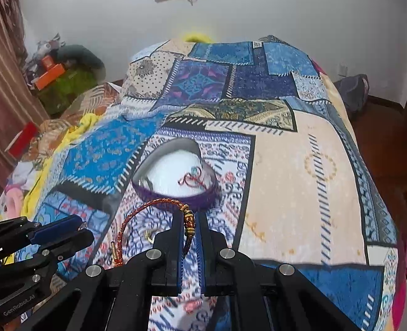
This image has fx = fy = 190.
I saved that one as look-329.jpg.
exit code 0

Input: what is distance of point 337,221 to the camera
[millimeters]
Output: 180
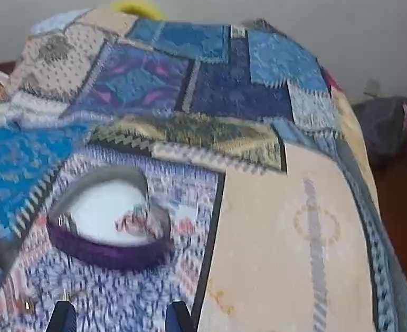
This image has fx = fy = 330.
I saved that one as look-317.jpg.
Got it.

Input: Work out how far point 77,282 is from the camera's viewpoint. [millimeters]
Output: 225
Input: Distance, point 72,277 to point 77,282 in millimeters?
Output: 7
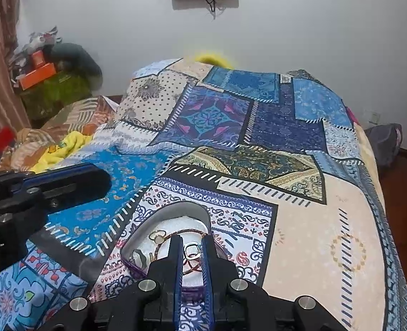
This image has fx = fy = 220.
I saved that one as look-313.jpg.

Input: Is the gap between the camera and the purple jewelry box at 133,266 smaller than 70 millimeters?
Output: no
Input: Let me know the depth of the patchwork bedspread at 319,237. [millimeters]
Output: 232
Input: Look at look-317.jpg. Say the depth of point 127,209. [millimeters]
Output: 269
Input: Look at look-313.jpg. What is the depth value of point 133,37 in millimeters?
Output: 1318
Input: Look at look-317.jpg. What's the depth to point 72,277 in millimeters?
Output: 228
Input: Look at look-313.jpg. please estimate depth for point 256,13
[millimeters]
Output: 1064
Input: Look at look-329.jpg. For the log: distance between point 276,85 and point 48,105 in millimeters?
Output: 1855
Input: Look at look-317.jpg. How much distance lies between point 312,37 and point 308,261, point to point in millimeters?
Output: 1414
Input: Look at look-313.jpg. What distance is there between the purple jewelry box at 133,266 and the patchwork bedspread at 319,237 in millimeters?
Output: 213
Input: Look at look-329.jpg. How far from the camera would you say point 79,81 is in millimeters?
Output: 1308
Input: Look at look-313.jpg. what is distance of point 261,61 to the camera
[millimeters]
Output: 1258
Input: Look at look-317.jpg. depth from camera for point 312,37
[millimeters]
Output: 1426
